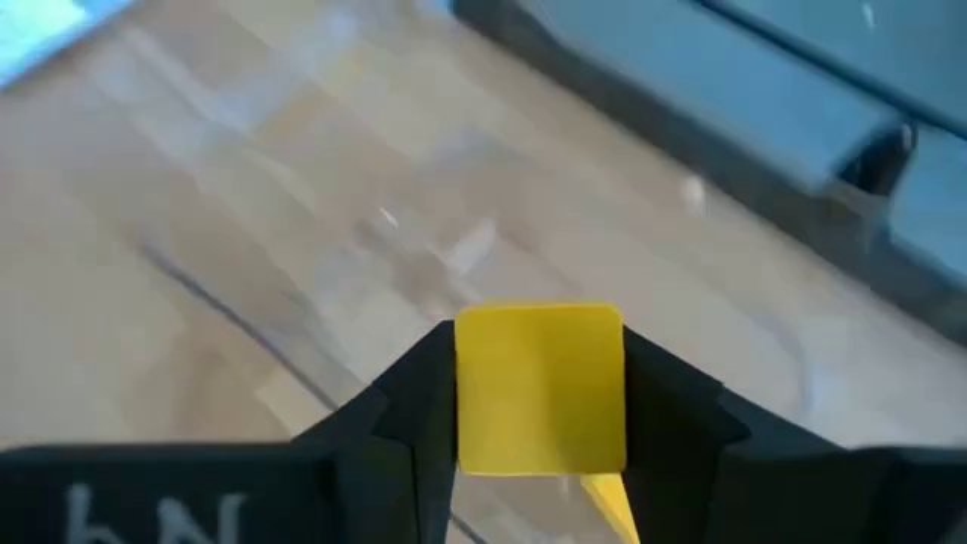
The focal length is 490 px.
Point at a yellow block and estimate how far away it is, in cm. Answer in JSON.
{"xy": [538, 352], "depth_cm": 8.7}
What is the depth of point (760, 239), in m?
0.256
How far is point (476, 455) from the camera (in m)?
0.085
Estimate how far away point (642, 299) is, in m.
0.241
